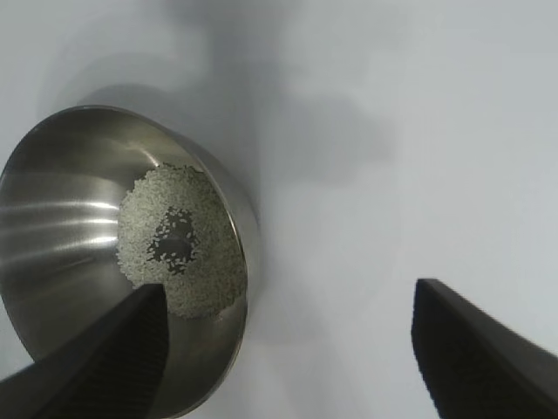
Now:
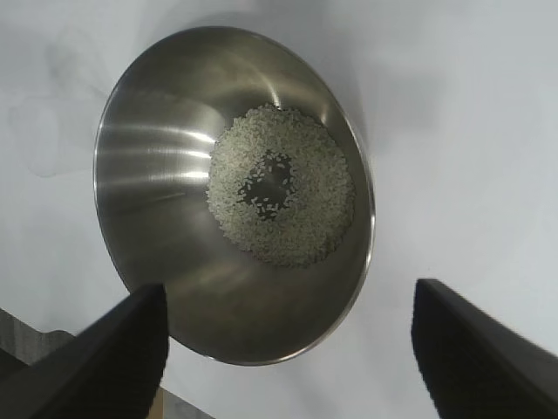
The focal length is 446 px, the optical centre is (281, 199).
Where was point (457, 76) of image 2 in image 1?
[323, 125]
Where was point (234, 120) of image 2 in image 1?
[135, 182]
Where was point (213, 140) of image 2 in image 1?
[115, 206]
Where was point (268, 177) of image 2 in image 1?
[173, 233]
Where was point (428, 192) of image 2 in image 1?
[315, 230]
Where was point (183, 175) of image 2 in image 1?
[89, 241]
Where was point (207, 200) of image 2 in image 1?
[118, 262]
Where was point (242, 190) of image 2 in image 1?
[151, 248]
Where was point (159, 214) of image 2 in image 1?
[67, 282]
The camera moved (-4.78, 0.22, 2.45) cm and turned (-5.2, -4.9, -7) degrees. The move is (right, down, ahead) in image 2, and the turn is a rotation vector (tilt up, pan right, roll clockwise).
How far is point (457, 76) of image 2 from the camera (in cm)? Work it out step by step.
Match in image 1: (323, 125)
Lens distortion: small
With the camera's turn undone = (323, 125) rotated by (5.2, 4.9, 7) degrees = (375, 90)
Shift in x = 375 - 457 = -82 px
Pixels from centre = 375 - 281 = 94 px
Depth = (focal length × move right - pixels from centre × move ahead) / shift = (446 × (-4.78) - 94 × 2.45) / (-82) = (-2131.88 - 230.3) / (-82) = -2362.18 / (-82) = 28.8 cm
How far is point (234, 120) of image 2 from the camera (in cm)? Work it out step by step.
Match in image 1: (135, 182)
Lens distortion: small
With the camera's turn undone = (135, 182) rotated by (5.2, 4.9, 7) degrees = (181, 127)
Shift in x = 181 - 234 = -53 px
Pixels from centre = 181 - 281 = -100 px
Depth = (focal length × move right - pixels from centre × move ahead) / shift = (446 × (-4.78) - (-100) × 2.45) / (-53) = (-2131.88 - (-245)) / (-53) = -1886.88 / (-53) = 35.6 cm
